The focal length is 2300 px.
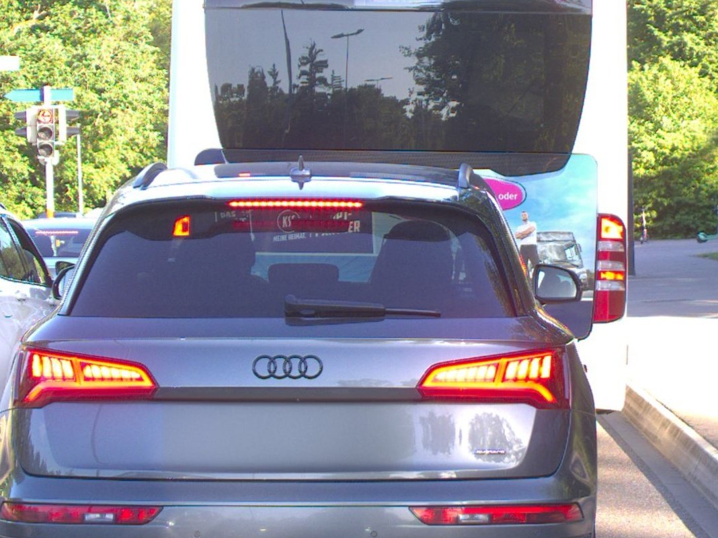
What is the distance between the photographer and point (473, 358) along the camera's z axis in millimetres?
6554

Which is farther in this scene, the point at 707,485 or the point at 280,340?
the point at 707,485

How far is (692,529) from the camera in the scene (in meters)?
10.8

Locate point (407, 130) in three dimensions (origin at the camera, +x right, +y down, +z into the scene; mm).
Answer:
(256, -735, 12309)

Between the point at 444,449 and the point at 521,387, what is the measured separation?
12.3 inches

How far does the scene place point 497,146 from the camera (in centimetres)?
1231

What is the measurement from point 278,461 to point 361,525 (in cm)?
29

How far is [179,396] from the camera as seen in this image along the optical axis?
6.62m

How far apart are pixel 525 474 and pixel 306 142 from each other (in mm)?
5972

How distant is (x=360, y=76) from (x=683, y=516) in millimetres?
2938

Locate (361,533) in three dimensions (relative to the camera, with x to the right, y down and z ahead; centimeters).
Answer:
(1, 74, 652)

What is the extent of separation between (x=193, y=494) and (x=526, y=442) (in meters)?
0.96

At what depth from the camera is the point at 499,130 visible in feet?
40.4

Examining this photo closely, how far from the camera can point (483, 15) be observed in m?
12.3

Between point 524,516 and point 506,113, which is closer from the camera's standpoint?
point 524,516

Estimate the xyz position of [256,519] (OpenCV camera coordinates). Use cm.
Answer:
(-29, 70, 650)

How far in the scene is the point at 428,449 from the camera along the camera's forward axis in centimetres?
662

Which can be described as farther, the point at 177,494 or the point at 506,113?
the point at 506,113

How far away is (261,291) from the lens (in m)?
6.63

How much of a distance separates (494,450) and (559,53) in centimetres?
595

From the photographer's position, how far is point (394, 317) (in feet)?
21.5
